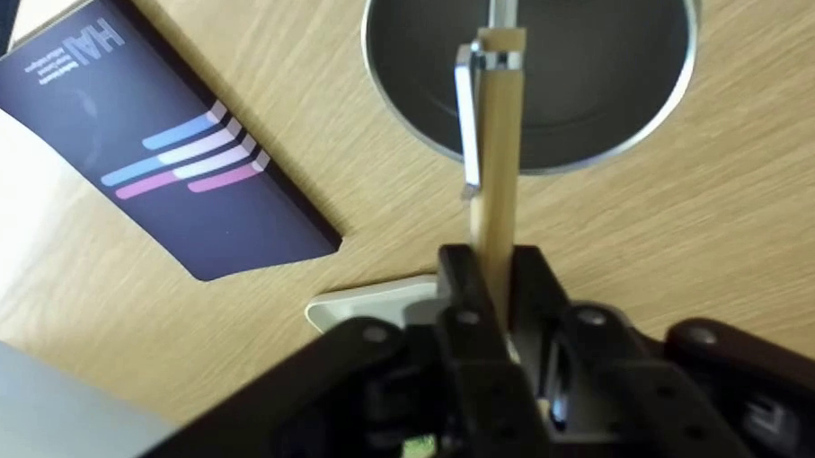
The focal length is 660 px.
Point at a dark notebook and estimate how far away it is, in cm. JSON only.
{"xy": [99, 86], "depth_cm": 38.2}
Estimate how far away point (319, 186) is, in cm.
42.2
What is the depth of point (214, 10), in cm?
33.7
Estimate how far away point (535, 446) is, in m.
0.085
